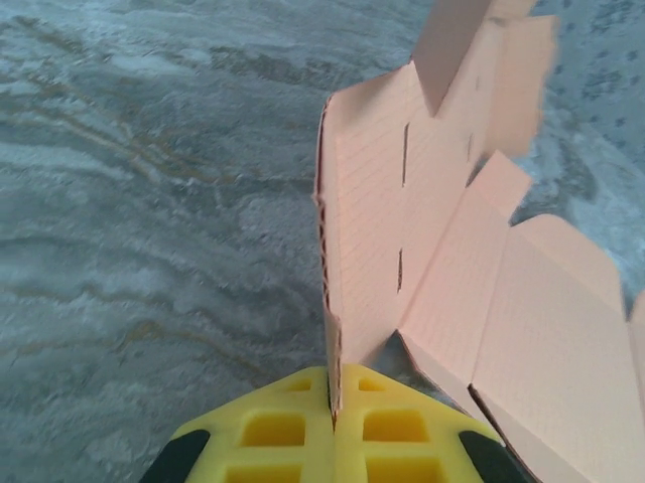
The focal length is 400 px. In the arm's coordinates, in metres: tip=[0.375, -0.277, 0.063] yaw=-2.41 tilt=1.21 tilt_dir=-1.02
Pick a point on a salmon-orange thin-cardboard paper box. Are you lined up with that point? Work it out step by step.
Salmon-orange thin-cardboard paper box: at (507, 314)
Going straight down, the gripper lands at: (271, 438)
Error right in the picture ≈ 0.117 m
Error up in the picture ≈ 0.071 m
Picture right, in the arm's axes = (cos(yaw), sin(yaw)) = (cos(-2.41), sin(-2.41)) = (-0.744, -0.668)
Picture up, in the arm's axes = (-sin(yaw), cos(yaw)) = (0.668, -0.744)
Move = error right * picture right + error up * picture up = 0.117 * (-0.744, -0.668) + 0.071 * (0.668, -0.744) = (-0.040, -0.131) m
New position = tip + move = (0.375, -0.277) + (-0.040, -0.131) = (0.335, -0.408) m
Distance to move = sqrt((-0.040)^2 + (-0.131)^2) = 0.137 m
Lined up (within 0.02 m)? 0.137 >= 0.02, so no
